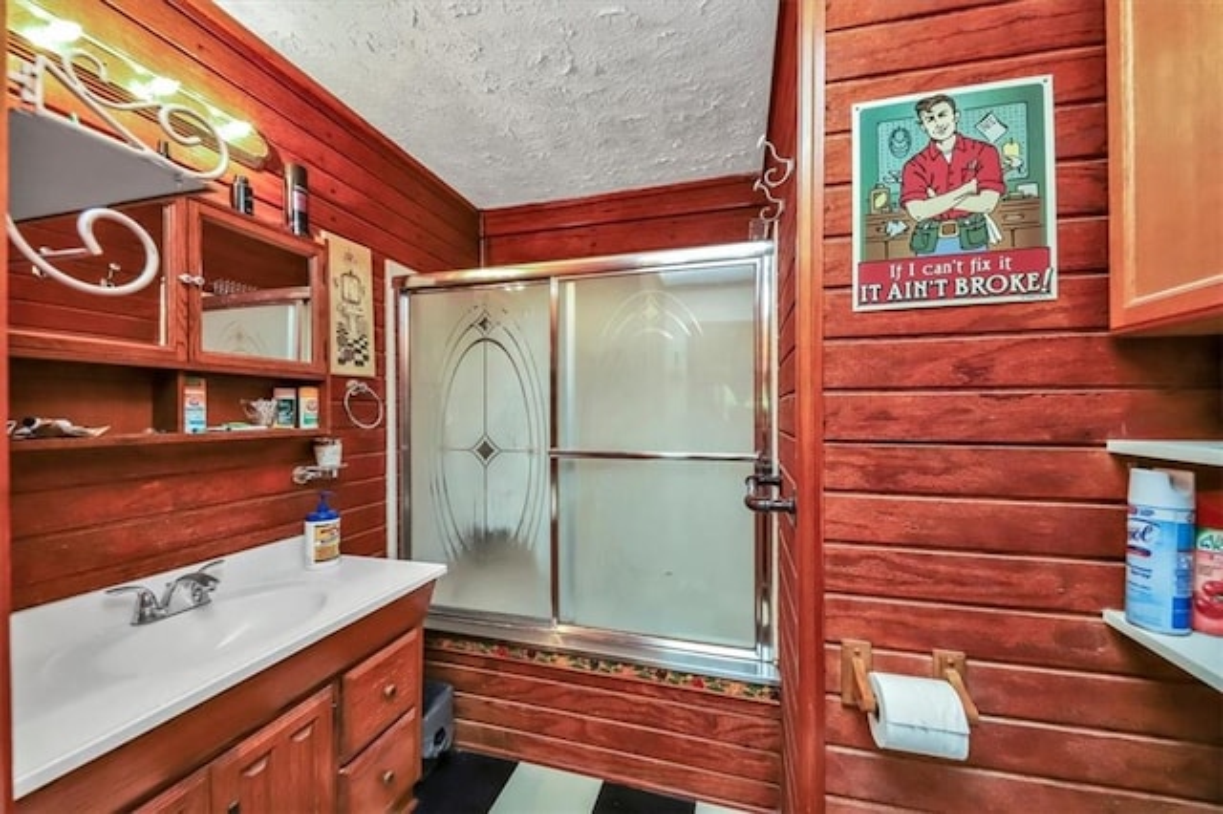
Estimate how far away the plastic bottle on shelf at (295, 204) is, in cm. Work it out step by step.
Endpoints: (297, 163), (297, 235)
Physical size ≈ 22.8 cm
Apparent size = 235 - 163 = 72 px
Focal length ≈ 490 px
Distance from the camera = focal length · physical size / apparent size = 490 · 22.8 / 72 = 155.2 cm
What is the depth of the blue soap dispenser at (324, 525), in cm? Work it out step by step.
Endpoints: (322, 492), (322, 565)
Physical size ≈ 24.0 cm
Apparent size = 565 - 492 = 73 px
Distance from the camera = focal length · physical size / apparent size = 490 · 24.0 / 73 = 161.1 cm
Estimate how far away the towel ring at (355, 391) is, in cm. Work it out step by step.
Endpoints: (364, 381), (364, 430)
Physical size ≈ 18.6 cm
Apparent size = 430 - 381 = 49 px
Distance from the camera = focal length · physical size / apparent size = 490 · 18.6 / 49 = 186.0 cm
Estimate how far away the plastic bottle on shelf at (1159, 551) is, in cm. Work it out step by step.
Endpoints: (1164, 469), (1157, 634)
Physical size ≈ 23.0 cm
Apparent size = √((1164 - 1157)² + (634 - 469)²) = 165 px
Distance from the camera = focal length · physical size / apparent size = 490 · 23.0 / 165 = 68.3 cm
